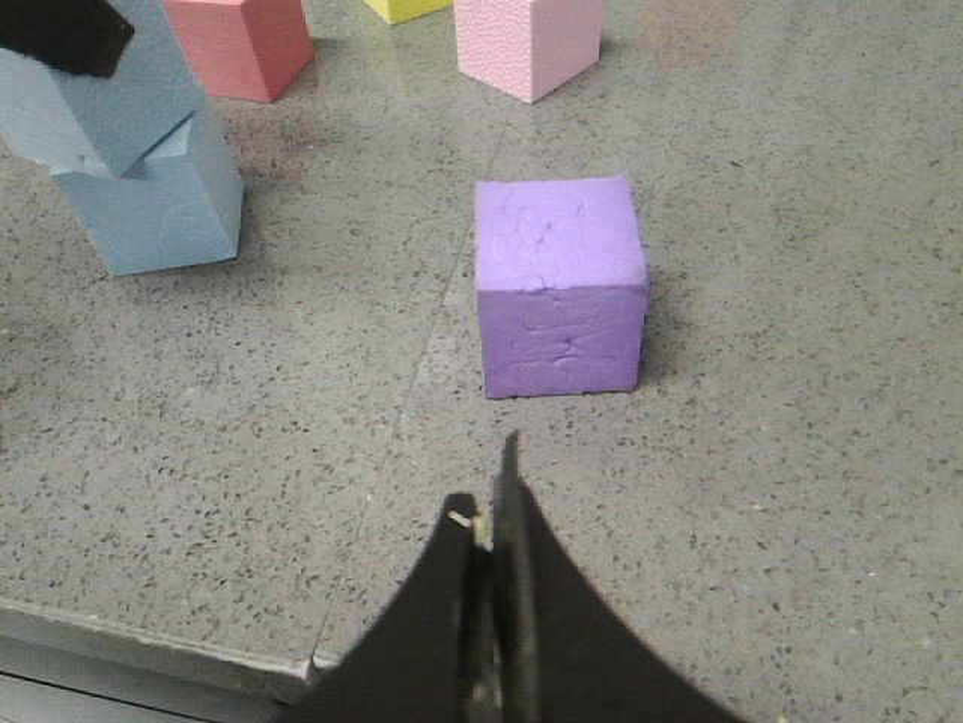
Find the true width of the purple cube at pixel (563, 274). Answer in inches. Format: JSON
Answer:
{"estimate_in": 2.2}
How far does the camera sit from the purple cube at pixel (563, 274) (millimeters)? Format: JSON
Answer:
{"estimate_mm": 250}
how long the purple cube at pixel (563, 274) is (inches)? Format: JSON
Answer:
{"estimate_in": 3.2}
